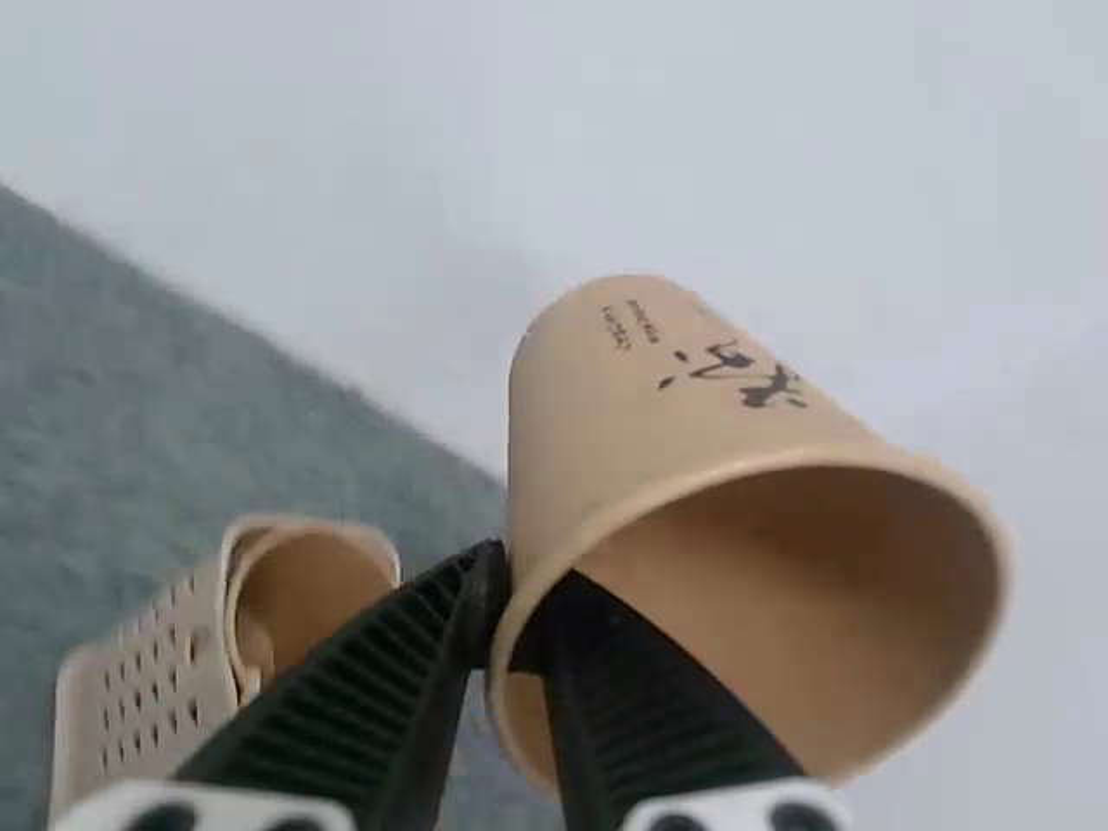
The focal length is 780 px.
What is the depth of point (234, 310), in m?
0.519
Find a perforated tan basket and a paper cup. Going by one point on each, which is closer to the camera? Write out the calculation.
Perforated tan basket: pixel (148, 691), depth ≈ 28.7 cm
Paper cup: pixel (818, 596), depth ≈ 15.9 cm
Depths: 15.9 < 28.7
Closer to the camera: paper cup
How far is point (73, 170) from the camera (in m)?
0.481
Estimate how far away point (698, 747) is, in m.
0.087
